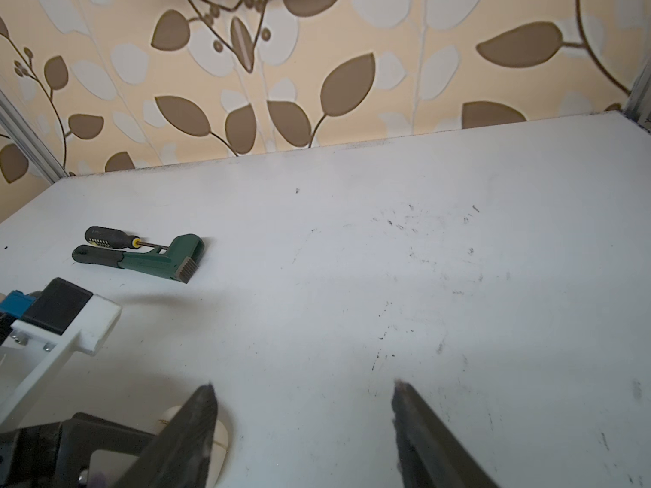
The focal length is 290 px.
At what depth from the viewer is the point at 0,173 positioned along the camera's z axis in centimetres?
58.8

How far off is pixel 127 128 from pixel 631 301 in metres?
0.801

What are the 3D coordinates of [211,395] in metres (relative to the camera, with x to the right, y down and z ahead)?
(-0.038, 0.046, 0.092)

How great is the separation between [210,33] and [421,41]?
0.338m

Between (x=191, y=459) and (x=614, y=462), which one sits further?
(x=614, y=462)

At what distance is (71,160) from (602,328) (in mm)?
971

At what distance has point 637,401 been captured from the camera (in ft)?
0.679

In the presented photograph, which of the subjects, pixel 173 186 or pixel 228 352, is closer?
pixel 228 352

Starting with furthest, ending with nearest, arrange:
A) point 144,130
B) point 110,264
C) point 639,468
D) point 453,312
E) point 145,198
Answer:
point 144,130, point 145,198, point 110,264, point 453,312, point 639,468

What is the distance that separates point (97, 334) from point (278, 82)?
1.492 feet

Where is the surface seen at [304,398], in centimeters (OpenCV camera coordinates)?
(-1.8, 11.6, 23.3)

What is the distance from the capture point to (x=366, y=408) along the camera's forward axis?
22.3cm

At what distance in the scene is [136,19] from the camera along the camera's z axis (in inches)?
17.80

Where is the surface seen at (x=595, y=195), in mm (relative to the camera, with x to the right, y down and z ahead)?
(295, -51, 344)

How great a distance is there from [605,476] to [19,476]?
1.034 ft

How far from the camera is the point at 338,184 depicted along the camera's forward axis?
44.6 cm

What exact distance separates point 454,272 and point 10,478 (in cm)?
33.6

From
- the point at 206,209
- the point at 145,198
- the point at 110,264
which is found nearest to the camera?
the point at 110,264

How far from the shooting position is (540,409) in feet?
0.689

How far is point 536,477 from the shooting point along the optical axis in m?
0.186

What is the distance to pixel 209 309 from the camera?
1.020ft

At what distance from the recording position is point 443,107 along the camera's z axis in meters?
0.496

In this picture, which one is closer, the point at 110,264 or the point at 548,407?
the point at 548,407
